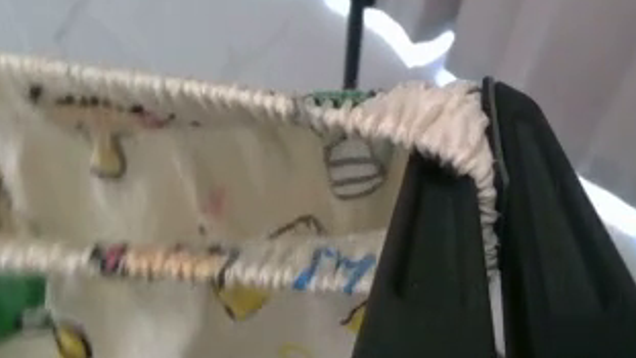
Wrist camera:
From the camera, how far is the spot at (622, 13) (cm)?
104.0
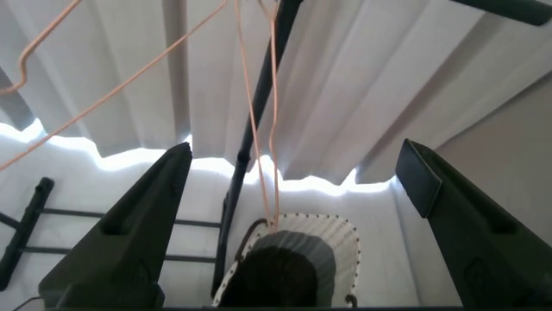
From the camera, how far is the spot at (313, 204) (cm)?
130.6
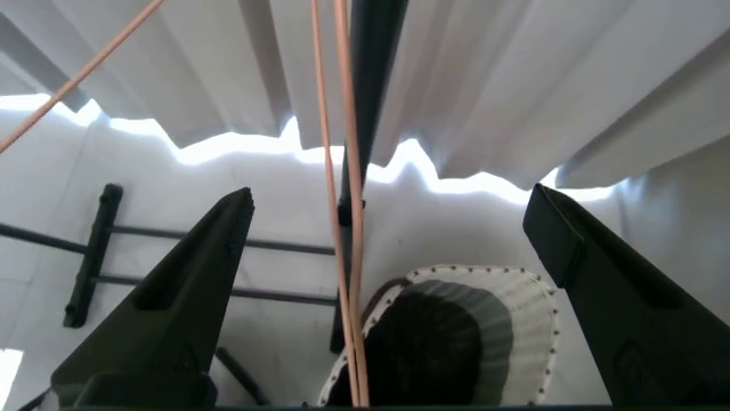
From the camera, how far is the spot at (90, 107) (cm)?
110.8
